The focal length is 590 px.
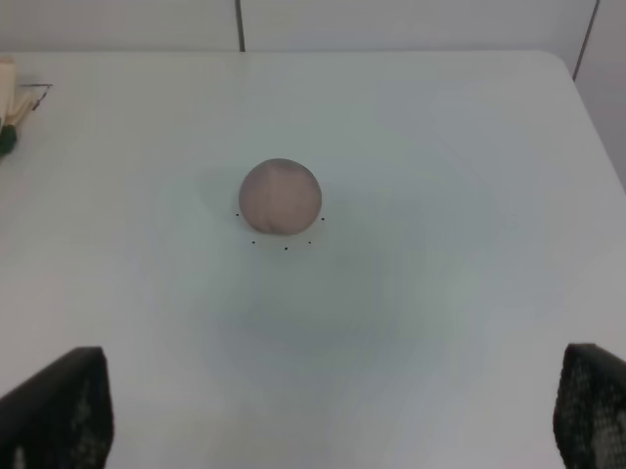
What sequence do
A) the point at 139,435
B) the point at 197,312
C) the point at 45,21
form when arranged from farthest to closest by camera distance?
the point at 45,21
the point at 197,312
the point at 139,435

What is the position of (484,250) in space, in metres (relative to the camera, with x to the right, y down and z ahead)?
(0.135, 0.012, 0.477)

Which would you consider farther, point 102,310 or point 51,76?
point 51,76

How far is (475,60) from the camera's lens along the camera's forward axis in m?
0.65

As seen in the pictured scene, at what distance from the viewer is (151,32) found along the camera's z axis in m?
0.66

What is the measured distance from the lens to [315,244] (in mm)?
477

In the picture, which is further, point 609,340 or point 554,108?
point 554,108

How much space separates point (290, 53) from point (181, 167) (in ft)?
0.69

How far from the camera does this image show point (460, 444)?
14.65 inches

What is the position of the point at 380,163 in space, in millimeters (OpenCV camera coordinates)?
(59, -65, 542)

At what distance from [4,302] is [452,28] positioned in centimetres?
51.3

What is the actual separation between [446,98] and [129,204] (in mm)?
328

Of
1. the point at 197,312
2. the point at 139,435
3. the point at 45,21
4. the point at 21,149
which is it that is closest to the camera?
the point at 139,435

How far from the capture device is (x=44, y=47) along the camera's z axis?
669mm

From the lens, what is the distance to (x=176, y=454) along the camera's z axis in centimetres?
36.5

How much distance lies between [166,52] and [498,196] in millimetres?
387

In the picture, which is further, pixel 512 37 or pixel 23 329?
pixel 512 37

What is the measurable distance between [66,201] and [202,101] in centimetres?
17.1

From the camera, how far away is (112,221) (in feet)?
1.61

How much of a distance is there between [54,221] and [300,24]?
1.098 ft

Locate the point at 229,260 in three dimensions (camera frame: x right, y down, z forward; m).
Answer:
(-0.067, 0.020, 0.466)

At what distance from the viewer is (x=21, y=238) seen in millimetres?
476

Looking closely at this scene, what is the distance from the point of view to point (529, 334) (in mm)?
425
